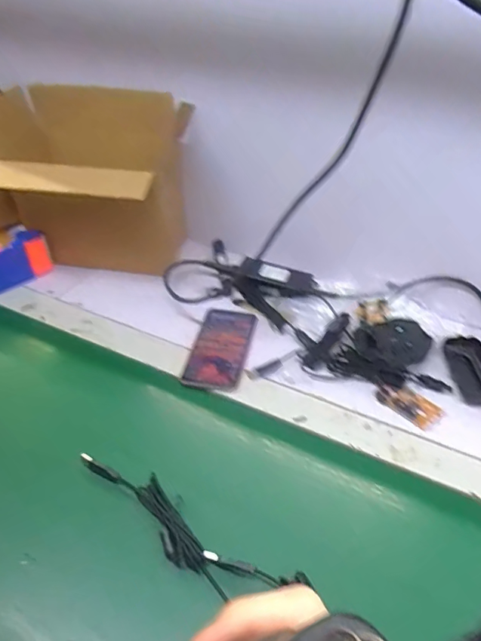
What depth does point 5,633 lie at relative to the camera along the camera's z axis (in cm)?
63.3

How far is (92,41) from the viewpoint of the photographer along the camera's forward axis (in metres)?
0.829

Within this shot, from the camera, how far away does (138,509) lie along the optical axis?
657 millimetres

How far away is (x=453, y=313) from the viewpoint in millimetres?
671

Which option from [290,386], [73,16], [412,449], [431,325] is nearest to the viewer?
[412,449]

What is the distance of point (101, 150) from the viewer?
0.819 m

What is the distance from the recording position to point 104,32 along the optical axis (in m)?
0.813

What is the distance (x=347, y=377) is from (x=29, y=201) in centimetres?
49.2

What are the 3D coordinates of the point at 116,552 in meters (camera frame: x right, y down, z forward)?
(-0.181, 0.340, 0.659)

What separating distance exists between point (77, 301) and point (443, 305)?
0.529 m

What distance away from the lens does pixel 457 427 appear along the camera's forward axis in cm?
54.2

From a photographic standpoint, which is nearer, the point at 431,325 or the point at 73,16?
the point at 431,325

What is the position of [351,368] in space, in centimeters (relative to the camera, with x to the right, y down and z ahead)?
(14.4, 6.3, 60.4)

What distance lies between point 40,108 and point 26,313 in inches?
11.09

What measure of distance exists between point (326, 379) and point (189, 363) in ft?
0.583

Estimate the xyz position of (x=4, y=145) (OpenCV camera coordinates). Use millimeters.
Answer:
(-359, -262, 775)

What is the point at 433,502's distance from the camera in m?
0.477

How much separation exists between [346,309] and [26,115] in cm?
52.3

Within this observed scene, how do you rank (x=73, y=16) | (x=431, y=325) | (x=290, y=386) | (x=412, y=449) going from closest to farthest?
(x=412, y=449)
(x=290, y=386)
(x=431, y=325)
(x=73, y=16)

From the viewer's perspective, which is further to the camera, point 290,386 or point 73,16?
point 73,16

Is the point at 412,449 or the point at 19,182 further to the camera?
the point at 19,182

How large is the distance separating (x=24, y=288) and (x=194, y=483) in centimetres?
39.4

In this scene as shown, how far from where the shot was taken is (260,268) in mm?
724
